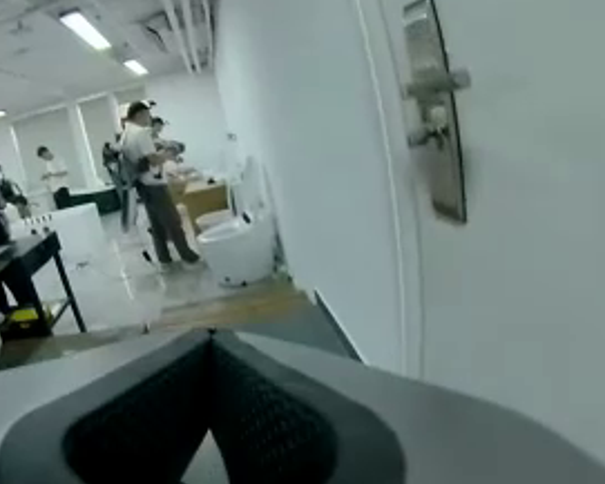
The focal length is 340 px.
1. Report the depth value at the point at 338,228. [m] Roughly is fine. Use a full sentence.
The scene depth at the point at 338,228 is 1.2 m.
2. Report the depth value at the point at 25,103. [m] Roughly is fine. Use a full sentence.
The scene depth at the point at 25,103 is 3.1 m.
3. Report the depth value at the point at 110,320. [m] Roughly is fine. Use a full sentence.
The scene depth at the point at 110,320 is 2.3 m.
4. Report the depth value at the point at 137,288. [m] Roughly is fine. Use a full sentence.
The scene depth at the point at 137,288 is 2.9 m.
